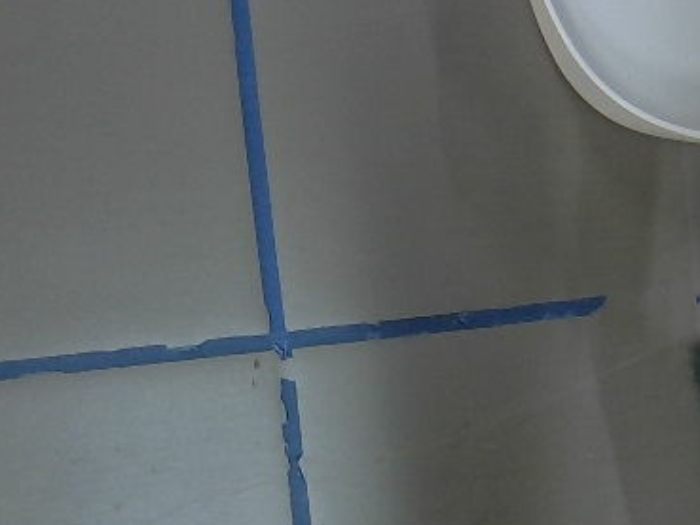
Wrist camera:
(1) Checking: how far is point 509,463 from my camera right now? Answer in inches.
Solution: Its depth is about 19.3 inches.
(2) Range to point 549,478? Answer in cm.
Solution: I'd say 48.8 centimetres.
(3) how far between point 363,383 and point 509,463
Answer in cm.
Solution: I get 9.5 centimetres.
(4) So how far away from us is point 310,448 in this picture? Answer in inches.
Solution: Around 19.4 inches.
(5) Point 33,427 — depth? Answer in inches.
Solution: Around 19.6 inches.
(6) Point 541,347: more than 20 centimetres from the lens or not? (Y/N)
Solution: Y
